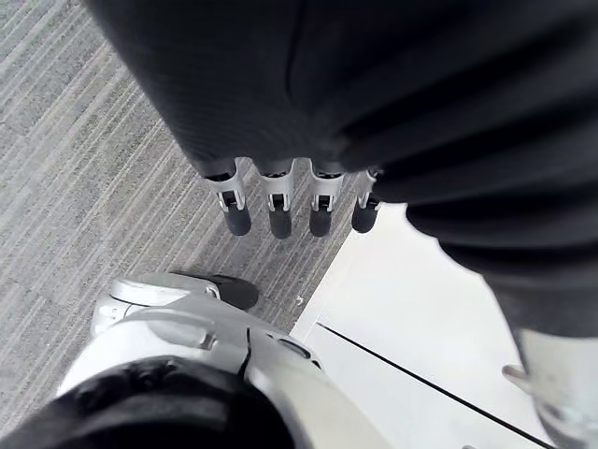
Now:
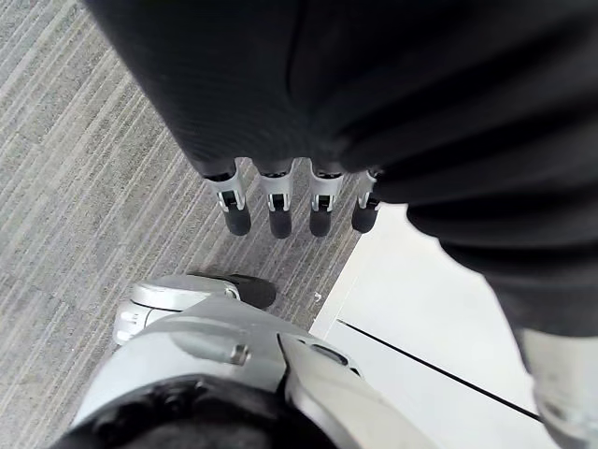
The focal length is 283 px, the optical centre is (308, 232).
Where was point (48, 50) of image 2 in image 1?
[39, 43]
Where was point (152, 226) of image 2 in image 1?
[136, 223]
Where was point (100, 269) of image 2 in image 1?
[80, 264]
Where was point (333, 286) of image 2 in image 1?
[315, 290]
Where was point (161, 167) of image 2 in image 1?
[148, 165]
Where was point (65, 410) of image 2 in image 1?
[38, 406]
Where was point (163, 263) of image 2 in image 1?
[146, 260]
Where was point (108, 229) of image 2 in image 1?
[91, 224]
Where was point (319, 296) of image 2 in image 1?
[300, 300]
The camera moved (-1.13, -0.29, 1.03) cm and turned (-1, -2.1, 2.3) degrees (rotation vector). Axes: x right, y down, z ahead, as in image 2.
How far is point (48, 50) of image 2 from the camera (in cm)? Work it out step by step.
Same point in image 1: (39, 43)
Lens distortion: small
With the camera's turn undone = (39, 43) rotated by (1, 2.1, -2.3) degrees = (48, 53)
Shift in y = 53 - 50 = 3 px, too small to triangulate
Depth by eye ≈ 53.2 cm
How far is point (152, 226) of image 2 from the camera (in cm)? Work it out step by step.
Same point in image 1: (136, 223)
Lens distortion: small
With the camera's turn undone = (136, 223) rotated by (1, 2.1, -2.3) degrees = (150, 225)
Shift in x = 150 - 152 = -2 px, too small to triangulate
Depth by eye ≈ 57.0 cm
